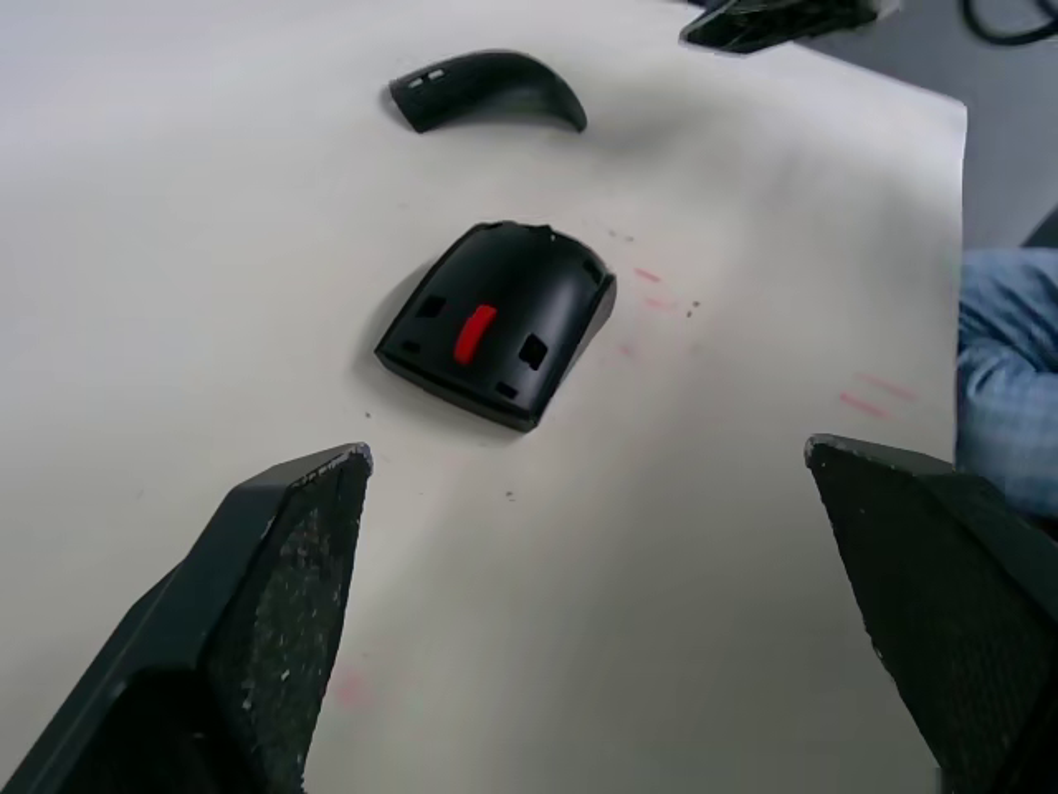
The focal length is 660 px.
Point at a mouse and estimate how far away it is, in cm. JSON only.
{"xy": [501, 318], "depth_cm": 20.2}
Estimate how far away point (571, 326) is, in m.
0.214
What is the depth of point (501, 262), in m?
0.217
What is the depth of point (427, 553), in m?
0.168
